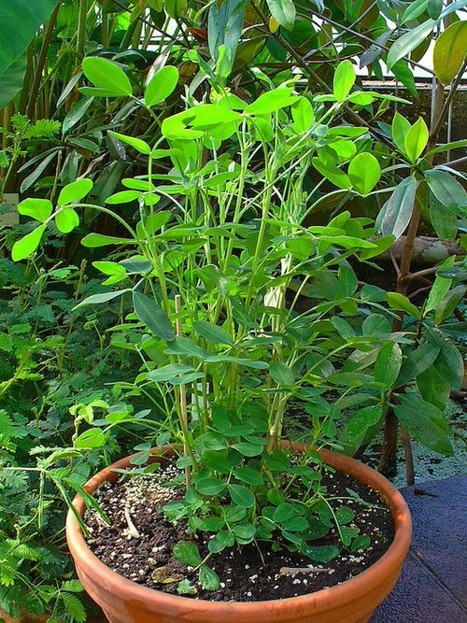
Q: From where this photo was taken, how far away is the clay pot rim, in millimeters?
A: Depth: 1002 mm.
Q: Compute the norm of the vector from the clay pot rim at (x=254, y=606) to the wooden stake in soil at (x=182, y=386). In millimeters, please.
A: The distance is about 254 mm.
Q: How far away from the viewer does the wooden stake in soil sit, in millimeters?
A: Roughly 1111 mm.
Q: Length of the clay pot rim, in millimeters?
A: That's around 368 mm.
